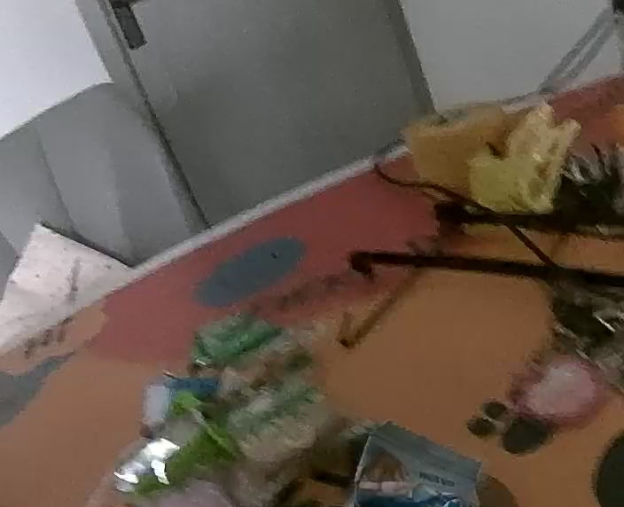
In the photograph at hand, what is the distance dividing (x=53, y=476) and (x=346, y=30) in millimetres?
1806

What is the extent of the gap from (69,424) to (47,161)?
865 millimetres

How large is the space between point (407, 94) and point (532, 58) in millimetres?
860

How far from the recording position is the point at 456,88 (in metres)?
1.771

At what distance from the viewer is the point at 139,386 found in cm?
43.5

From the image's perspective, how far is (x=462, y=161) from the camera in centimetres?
47.5

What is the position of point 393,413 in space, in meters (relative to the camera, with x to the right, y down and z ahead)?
(0.039, 0.076, 0.308)

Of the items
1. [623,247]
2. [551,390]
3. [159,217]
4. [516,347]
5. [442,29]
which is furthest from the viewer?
[442,29]

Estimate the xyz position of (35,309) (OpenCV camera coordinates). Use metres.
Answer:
(-0.493, 0.083, 1.109)

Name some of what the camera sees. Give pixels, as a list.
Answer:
- black wire rack (584,251)

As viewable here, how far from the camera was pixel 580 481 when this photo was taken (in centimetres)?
22.7

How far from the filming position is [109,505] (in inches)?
11.78

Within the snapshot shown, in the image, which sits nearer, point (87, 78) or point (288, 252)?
point (288, 252)

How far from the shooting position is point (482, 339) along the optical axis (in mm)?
329

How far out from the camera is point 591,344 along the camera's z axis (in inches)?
11.26

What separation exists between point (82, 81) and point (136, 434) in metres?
1.740

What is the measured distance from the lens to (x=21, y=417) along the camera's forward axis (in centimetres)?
47.6
